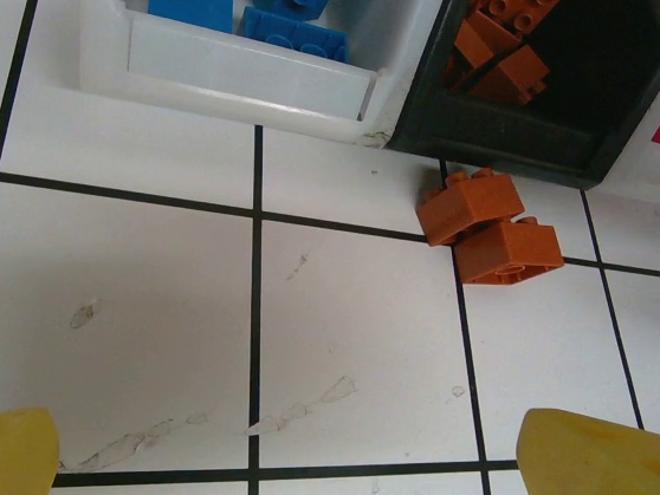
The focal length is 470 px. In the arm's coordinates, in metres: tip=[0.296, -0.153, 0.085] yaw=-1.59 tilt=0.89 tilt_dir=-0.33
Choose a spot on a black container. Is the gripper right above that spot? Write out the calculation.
Black container: at (495, 139)
Going straight down, the gripper lands at: (203, 436)
Offset right in the picture ≈ 0.114 m
Offset up in the picture ≈ 0.124 m
Picture right, in the arm's axes = (cos(yaw), sin(yaw)) = (cos(-1.59), sin(-1.59)) = (-0.019, -1.000)
Picture up, in the arm's axes = (-sin(yaw), cos(yaw)) = (1.000, -0.019)
Move = offset right × picture right + offset up × picture up = 0.114 × (-0.019, -1.000) + 0.124 × (1.000, -0.019) = (0.122, -0.116) m
Goal = tip + move = (0.296, -0.153) + (0.122, -0.116) = (0.418, -0.269) m
Distance to move = √(0.122² + (-0.116)²) = 0.168 m
Lined up (within 0.02 m)? 0.168 ≥ 0.02, so no
